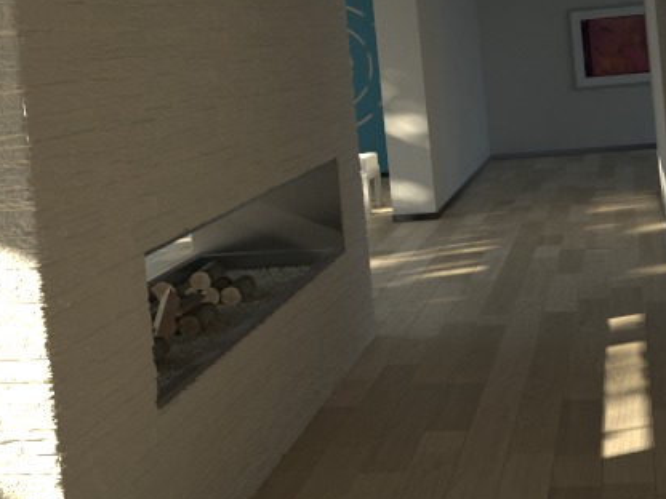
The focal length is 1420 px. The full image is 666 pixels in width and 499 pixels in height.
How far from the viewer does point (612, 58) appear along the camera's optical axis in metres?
14.6

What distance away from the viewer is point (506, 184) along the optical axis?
12.5m

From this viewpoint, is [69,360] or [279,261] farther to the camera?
[279,261]

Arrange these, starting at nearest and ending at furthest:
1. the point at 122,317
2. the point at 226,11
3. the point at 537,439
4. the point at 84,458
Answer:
the point at 84,458
the point at 122,317
the point at 226,11
the point at 537,439

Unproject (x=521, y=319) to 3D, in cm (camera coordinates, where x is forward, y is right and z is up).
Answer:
(681, 87, -32)

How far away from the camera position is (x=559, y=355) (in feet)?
19.8

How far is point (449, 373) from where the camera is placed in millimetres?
5864

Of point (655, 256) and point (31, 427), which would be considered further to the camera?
point (655, 256)

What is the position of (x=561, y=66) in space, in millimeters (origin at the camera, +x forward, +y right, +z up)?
(14698, 2327, 1882)

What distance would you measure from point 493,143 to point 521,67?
0.83 meters

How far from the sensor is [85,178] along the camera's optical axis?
10.6ft

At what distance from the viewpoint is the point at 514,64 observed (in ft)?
48.5

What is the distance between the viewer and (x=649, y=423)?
4961mm

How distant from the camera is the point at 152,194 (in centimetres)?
367

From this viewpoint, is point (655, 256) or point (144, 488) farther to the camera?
point (655, 256)

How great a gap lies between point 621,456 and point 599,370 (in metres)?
1.13

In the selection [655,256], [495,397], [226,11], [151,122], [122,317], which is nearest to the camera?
[122,317]

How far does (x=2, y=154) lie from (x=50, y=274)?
0.90ft

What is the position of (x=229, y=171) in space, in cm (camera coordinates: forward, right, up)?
(441, -32, 24)

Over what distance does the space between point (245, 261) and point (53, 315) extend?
10.5 ft

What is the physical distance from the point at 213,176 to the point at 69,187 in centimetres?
113

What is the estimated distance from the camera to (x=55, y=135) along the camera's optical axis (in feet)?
10.0

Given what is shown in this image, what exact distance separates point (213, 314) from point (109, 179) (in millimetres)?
1694
